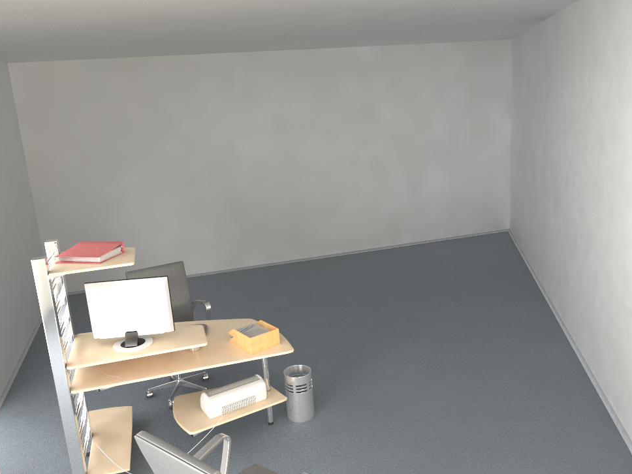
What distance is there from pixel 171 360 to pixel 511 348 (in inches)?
123

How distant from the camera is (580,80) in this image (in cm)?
488

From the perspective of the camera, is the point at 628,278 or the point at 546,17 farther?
the point at 546,17

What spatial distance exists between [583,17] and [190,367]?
4116 millimetres

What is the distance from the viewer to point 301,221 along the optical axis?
8.49m

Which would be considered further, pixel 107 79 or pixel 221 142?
pixel 221 142

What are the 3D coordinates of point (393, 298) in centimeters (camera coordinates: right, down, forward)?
(91, 72, 678)

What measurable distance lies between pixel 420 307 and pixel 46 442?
12.7 ft

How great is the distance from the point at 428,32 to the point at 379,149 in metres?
2.16

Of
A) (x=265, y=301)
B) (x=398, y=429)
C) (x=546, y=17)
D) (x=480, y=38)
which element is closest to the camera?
(x=398, y=429)

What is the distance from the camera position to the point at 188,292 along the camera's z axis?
4.99 metres

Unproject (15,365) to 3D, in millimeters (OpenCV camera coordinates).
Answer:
(-2893, 1235, 5590)

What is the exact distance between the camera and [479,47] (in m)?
8.69

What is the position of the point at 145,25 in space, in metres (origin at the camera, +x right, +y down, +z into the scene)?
(-1.36, -1.69, 4.64)

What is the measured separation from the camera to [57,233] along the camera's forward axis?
759 centimetres

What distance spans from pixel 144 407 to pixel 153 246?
3585 mm

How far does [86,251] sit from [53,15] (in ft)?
5.33

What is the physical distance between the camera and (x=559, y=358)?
5.03 meters

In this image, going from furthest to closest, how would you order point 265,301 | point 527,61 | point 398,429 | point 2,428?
point 527,61
point 265,301
point 2,428
point 398,429

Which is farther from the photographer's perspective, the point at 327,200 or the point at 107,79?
the point at 327,200

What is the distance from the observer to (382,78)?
8.37 m

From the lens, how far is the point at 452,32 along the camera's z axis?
6977 millimetres

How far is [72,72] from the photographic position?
23.8ft
